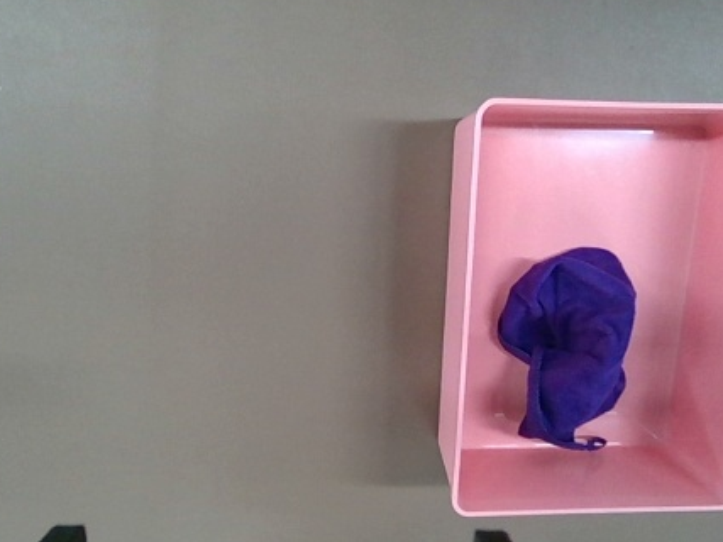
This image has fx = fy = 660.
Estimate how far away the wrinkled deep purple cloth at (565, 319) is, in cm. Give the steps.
True span ≈ 16.6 cm
Edge pixels: (550, 441), (575, 249)
Span in the image = √((575 − 550)² + (441 − 249)²) = 194 px
Distance = focal length × true span ÷ span in the image = 660 × 16.6 ÷ 194 = 56.5 cm
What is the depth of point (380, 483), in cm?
62.4
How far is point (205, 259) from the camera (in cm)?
56.4
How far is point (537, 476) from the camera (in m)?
0.571
